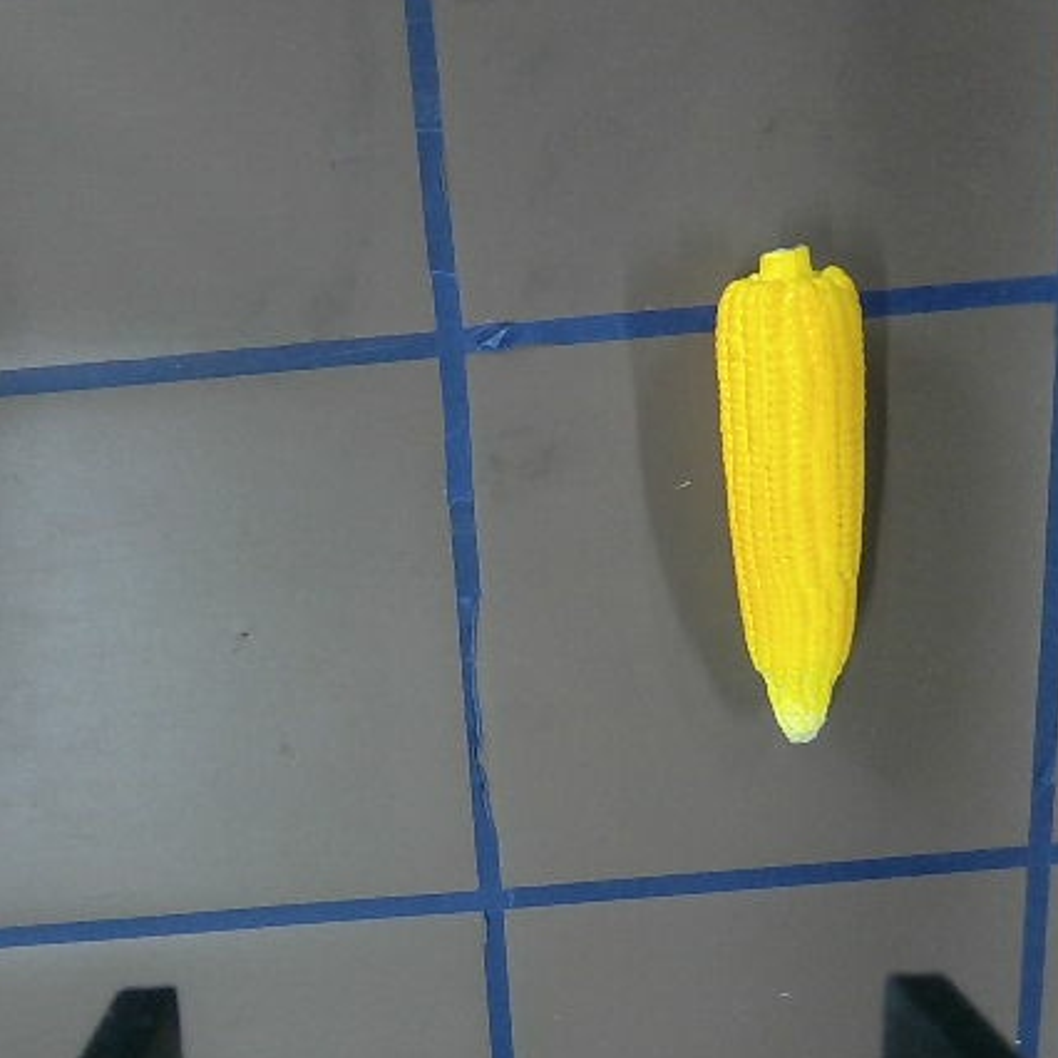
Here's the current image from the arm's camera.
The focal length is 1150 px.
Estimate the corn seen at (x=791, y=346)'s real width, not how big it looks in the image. around 4.7 cm
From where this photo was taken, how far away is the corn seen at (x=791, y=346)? around 39.6 cm
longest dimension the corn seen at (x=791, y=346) around 18.5 cm
